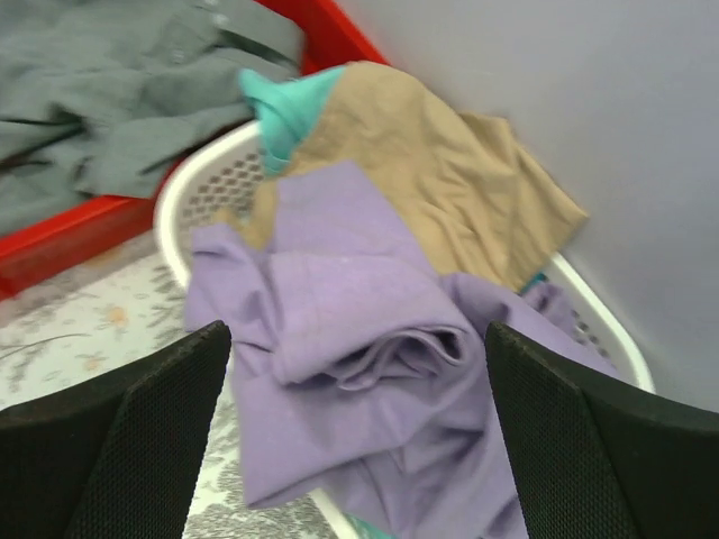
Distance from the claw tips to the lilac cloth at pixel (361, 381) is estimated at 0.086 m.
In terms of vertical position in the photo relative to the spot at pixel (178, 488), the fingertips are further up.
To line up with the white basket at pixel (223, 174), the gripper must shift left.
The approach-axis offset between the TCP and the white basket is 0.198 m.
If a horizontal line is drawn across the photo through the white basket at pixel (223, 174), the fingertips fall below it.
